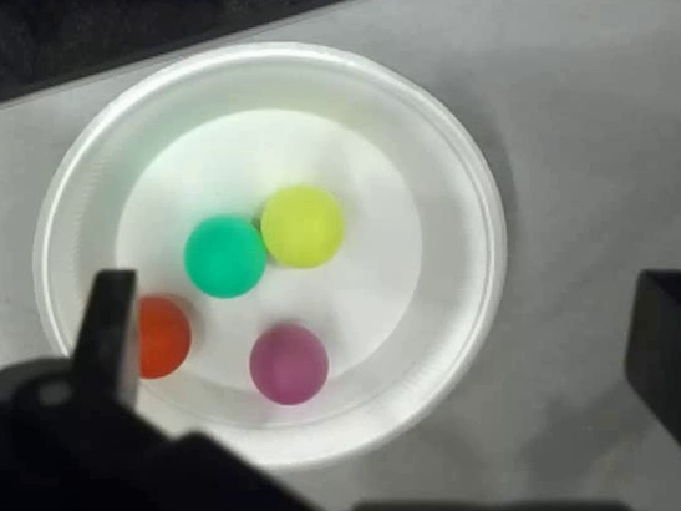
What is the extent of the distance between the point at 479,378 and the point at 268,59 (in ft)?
0.73

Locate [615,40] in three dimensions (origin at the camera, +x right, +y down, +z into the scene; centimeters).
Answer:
(12.8, -10.2, 44.8)

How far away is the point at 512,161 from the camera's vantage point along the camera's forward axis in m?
0.47

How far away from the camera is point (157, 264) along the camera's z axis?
1.500ft

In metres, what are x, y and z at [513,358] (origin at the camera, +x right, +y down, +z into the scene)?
(0.090, 0.054, 0.515)

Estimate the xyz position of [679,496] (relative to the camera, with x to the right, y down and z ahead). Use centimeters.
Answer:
(18.9, 13.6, 57.0)

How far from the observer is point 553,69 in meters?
0.45

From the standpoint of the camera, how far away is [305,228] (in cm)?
42.6

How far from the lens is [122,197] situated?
1.437ft

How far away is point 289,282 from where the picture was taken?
0.47 metres

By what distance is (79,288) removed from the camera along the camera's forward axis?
0.44 meters

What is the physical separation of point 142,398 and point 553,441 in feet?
0.75

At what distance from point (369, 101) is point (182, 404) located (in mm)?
188

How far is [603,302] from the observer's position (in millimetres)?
509

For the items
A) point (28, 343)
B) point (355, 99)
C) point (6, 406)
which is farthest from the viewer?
point (28, 343)

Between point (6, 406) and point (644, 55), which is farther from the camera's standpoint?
point (644, 55)

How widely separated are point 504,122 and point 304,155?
9.8 centimetres

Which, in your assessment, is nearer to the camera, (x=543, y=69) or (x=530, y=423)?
(x=543, y=69)

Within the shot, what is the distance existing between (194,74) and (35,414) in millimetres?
300

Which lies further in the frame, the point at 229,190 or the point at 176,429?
the point at 176,429

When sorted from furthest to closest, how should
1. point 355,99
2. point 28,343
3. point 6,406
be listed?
point 28,343 > point 355,99 > point 6,406

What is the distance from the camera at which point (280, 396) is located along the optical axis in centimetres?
44.9

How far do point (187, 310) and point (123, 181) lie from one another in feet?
0.26
